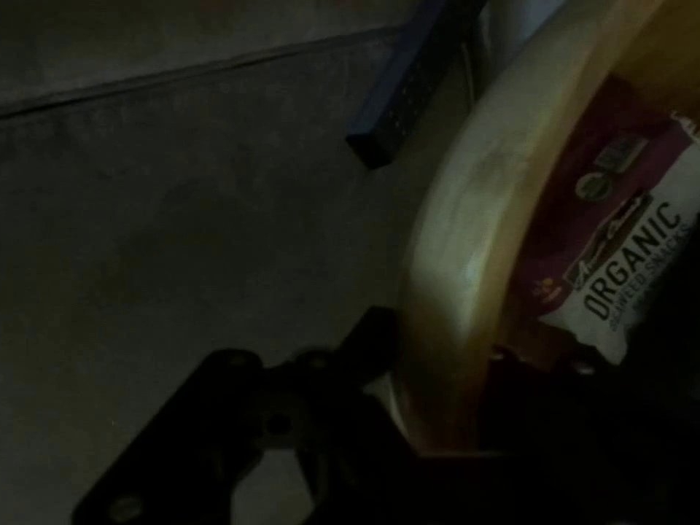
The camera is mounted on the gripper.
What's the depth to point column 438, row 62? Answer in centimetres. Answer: 35.6 cm
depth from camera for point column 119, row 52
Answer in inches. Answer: 10.5 in
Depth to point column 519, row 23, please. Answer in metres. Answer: 0.374 m
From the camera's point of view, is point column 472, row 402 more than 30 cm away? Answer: no
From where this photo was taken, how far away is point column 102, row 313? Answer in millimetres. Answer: 299 mm
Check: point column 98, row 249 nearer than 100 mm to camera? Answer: no
